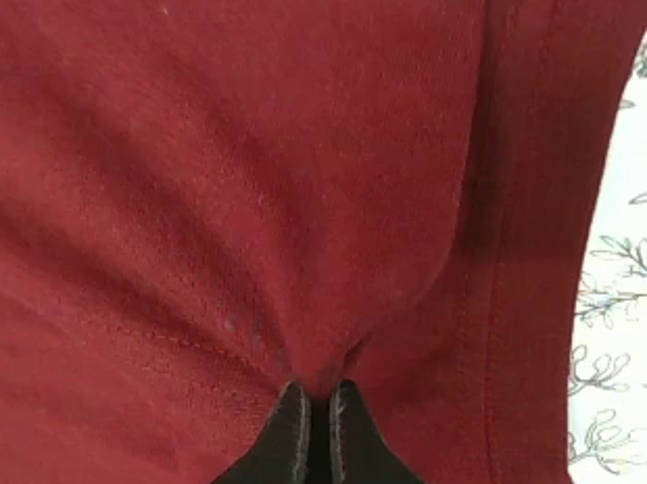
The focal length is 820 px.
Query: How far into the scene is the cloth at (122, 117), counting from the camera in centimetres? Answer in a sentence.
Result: The estimated depth of the cloth at (122, 117) from the camera is 18.0 centimeters.
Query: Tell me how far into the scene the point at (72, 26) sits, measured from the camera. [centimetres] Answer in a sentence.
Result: Measured from the camera, the point at (72, 26) is 17.3 centimeters away.
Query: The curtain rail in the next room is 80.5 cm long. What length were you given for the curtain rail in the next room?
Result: The curtain rail in the next room is 80.5 cm long.
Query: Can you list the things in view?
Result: Red fabric, white plant-patterned surface, dark gripper fingers.
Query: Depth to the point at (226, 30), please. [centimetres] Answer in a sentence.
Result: Looking through the camera, the point at (226, 30) is about 16.3 centimeters away.
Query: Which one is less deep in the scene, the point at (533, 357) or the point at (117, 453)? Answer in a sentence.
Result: Depth-wise, of the point at (533, 357) and the point at (117, 453), the nearer is the point at (533, 357).
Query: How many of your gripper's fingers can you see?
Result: Two fingers.
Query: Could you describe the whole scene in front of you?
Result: A piece of red fabric with folds and stitched seams fills most of my view. My dark gripper fingers are at the bottom, where the fabric bunches up between their tips. Along the right side is a white surface printed with line drawings of leafy sprigs.
